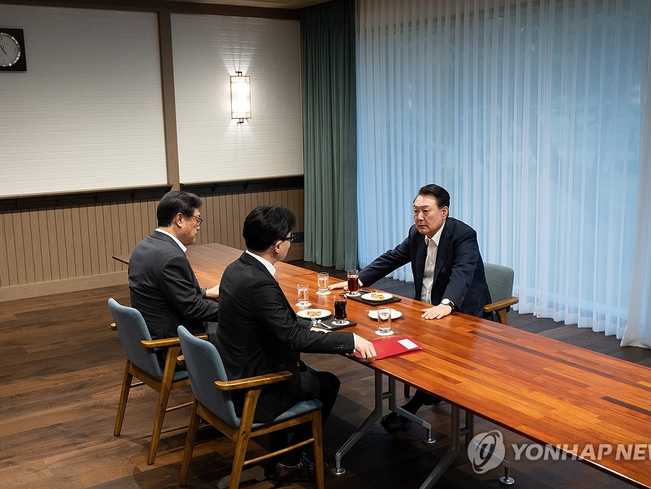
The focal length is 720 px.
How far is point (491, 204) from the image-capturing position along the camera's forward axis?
6.38 m

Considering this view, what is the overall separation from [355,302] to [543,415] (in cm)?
162

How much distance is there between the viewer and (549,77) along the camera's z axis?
5.68 meters

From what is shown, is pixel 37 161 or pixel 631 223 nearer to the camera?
pixel 631 223

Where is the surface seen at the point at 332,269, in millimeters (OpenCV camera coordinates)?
(77, 288, 8258)

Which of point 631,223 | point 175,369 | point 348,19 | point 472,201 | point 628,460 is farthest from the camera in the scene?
point 348,19

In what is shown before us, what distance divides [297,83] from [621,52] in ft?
14.0

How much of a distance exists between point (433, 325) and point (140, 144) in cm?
517

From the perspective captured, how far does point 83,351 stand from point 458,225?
312cm

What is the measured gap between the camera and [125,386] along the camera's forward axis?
12.9 ft

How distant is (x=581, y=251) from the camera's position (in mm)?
5635

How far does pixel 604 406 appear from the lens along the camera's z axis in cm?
242

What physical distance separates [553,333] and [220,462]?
3033 millimetres

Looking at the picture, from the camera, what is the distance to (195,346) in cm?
294

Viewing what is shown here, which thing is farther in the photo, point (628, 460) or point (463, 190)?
point (463, 190)

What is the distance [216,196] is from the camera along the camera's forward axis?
8.26 meters

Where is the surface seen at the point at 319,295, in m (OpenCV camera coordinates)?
(-0.03, 0.28, 4.02)

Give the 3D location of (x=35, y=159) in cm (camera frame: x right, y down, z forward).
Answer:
(-289, -85, 718)

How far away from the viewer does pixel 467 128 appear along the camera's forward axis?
21.3ft

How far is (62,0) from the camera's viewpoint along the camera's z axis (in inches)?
279

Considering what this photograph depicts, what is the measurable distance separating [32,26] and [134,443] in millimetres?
4823

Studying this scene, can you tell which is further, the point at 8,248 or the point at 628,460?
the point at 8,248

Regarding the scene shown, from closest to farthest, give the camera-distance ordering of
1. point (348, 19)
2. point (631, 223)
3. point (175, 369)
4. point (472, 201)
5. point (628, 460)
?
point (628, 460) < point (175, 369) < point (631, 223) < point (472, 201) < point (348, 19)
